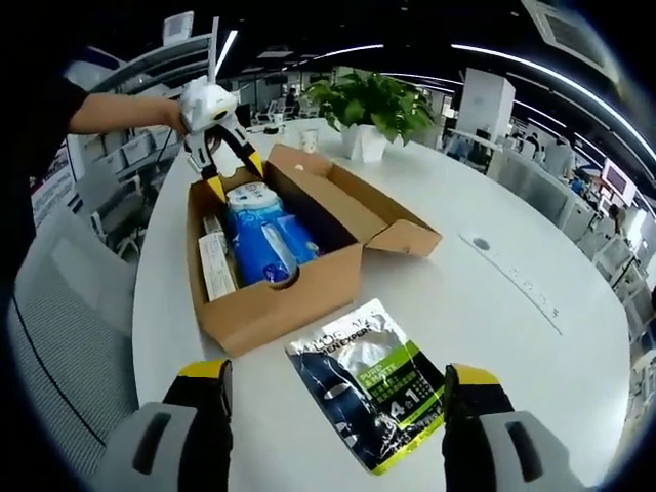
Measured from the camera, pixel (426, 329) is 0.230 metres away.
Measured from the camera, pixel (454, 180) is 0.607 metres away.
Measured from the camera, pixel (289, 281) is 0.174 metres away.
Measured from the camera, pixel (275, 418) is 0.154 metres away.
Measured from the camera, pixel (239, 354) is 0.193 metres away.
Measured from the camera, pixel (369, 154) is 0.609 metres away.
